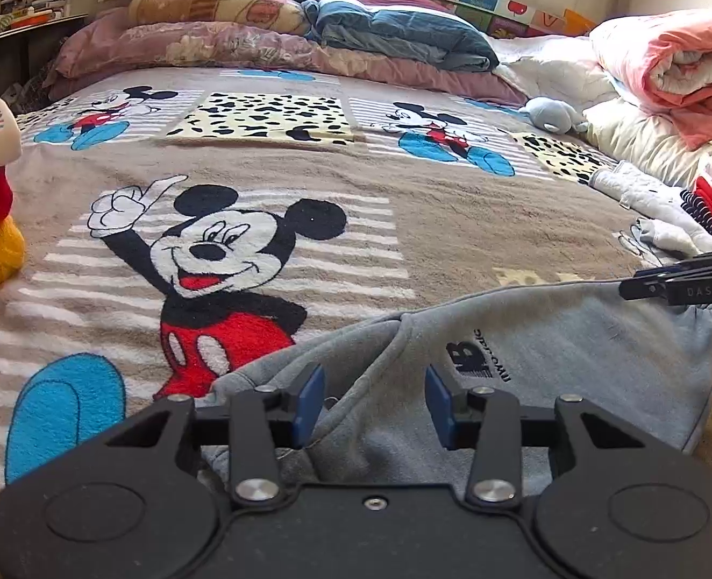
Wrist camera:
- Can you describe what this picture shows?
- A gripper is held over a bed with a cartoon mouse blanket, with a piece of grey clothing lying in front of it and folded bedding and pillows towards the back.
- Point x=140, y=208 vs point x=574, y=18, which is nearer the lens?
- point x=140, y=208
- Depth to point x=699, y=199, please. Measure in inches.
- about 19.4 in
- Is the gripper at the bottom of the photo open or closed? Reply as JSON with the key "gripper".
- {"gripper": "open"}
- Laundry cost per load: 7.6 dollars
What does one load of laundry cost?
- One load of laundry costs 7.6 dollars.
- For the grey sweatshirt near x=579, y=346 and point x=253, y=436, how much farther from the camera is the first? Measure in inches.
- about 7.0 in
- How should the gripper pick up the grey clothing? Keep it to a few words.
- Pinch a fabric edge and lift gently.
- By what amount is point x=586, y=102 deeper than the Mickey Mouse blanket near x=428, y=223? Measure in inches.
- about 23.8 in
